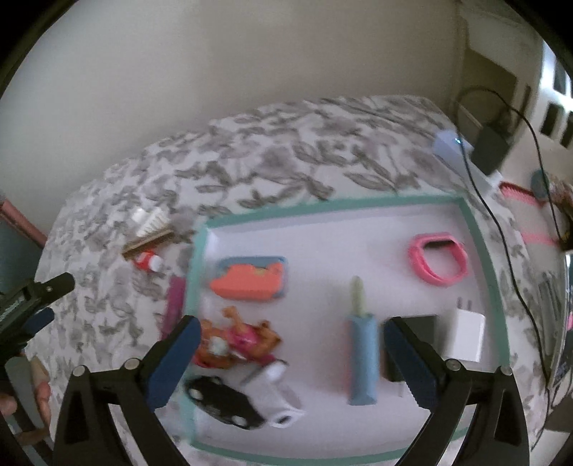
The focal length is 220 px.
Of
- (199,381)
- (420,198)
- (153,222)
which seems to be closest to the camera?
(199,381)

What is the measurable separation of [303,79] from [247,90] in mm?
127

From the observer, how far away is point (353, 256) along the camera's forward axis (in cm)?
20.8

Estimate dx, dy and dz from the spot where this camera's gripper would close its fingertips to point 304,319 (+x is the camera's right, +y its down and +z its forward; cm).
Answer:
(1.2, 2.3, 6.1)

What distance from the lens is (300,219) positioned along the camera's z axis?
8.94 inches

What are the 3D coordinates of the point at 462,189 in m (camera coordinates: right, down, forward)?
(0.229, -0.084, 0.219)

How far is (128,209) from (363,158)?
1.330ft

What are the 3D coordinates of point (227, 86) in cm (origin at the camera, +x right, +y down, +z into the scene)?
(-14.0, -37.0, 37.5)

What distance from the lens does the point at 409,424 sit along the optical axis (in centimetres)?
12.6

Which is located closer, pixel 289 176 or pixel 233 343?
pixel 233 343

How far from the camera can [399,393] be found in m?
0.143

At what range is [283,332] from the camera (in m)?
0.189

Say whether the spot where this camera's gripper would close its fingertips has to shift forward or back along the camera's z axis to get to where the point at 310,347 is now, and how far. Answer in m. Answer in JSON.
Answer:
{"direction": "forward", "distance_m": 0.049}

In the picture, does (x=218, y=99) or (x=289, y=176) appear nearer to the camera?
(x=289, y=176)

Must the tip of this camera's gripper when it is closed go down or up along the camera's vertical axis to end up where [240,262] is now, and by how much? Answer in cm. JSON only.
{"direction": "up", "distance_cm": 2.7}

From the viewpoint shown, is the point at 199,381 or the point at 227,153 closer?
the point at 199,381

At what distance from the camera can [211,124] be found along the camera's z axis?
39.7cm

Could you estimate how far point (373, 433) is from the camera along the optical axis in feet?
0.429

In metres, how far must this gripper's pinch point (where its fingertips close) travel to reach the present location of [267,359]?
0.066

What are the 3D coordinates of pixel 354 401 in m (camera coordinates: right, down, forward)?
(0.044, 0.103, 0.122)

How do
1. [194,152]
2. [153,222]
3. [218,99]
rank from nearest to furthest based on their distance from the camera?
[153,222], [194,152], [218,99]

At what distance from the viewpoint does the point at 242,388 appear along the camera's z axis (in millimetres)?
130

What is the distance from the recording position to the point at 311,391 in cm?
16.0

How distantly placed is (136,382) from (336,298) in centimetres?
17.0

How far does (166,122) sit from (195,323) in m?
0.563

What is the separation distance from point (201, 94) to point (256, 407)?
56.5 centimetres

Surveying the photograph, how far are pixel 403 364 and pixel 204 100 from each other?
571 millimetres
